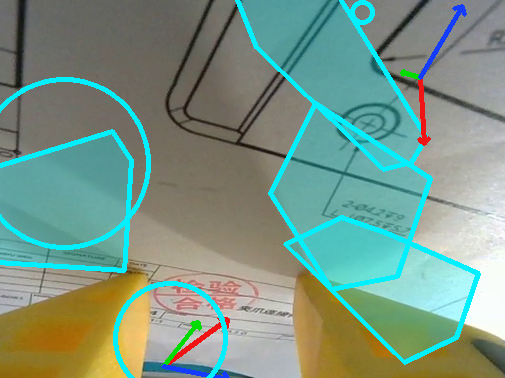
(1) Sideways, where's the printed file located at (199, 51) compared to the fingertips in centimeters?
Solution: left: 0.3
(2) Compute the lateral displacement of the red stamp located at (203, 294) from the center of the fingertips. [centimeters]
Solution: left: 0.4
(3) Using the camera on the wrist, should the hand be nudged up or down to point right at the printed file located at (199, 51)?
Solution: up
